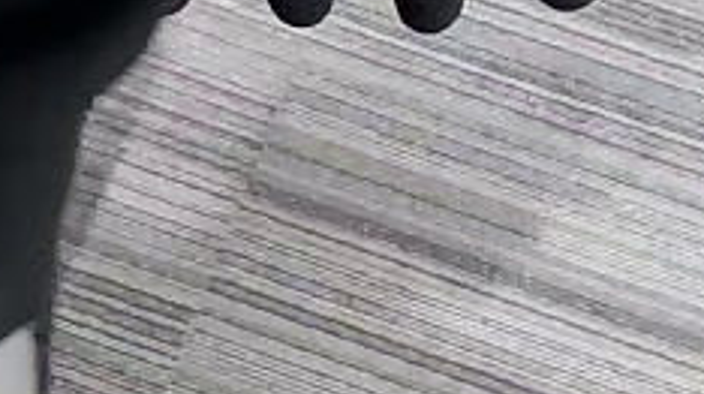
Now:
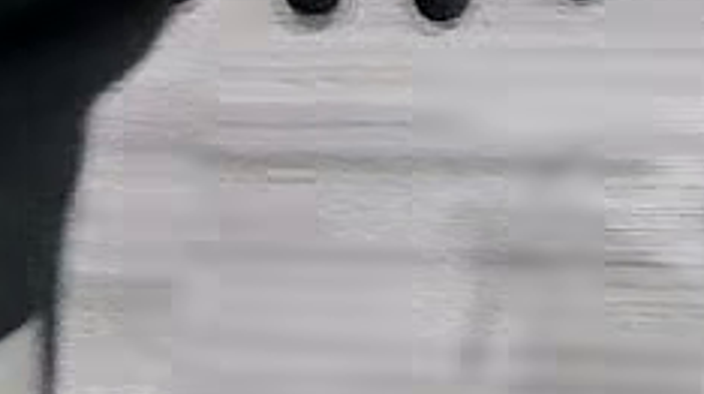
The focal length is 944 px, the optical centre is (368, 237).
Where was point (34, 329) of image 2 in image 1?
on the gripper
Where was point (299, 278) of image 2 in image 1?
[312, 351]
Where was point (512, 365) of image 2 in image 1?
out of view
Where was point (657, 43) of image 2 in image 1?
out of view
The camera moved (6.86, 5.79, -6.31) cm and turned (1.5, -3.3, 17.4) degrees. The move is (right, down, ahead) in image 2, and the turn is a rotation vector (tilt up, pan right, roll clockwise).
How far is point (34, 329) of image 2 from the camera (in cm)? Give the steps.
In image 1: it moves with the camera, so can't triangulate
Depth: about 9.7 cm
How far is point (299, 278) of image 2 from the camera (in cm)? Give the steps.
In image 1: (312, 351)
Lens distortion: small
With the camera's turn undone = (312, 351) rotated by (-1.5, 3.3, -17.4) degrees = (406, 379)
Disparity in x = 406 - 299 = 107 px
Pixels from centre = 406 - 368 = 38 px
Depth = (focal length * move right - pixels from centre * move ahead) / disparity = (944 * 6.86 - 38 * (-6.31)) / 107 = (6475.84 - (-239.78)) / 107 = 6715.62 / 107 = 62.8 cm
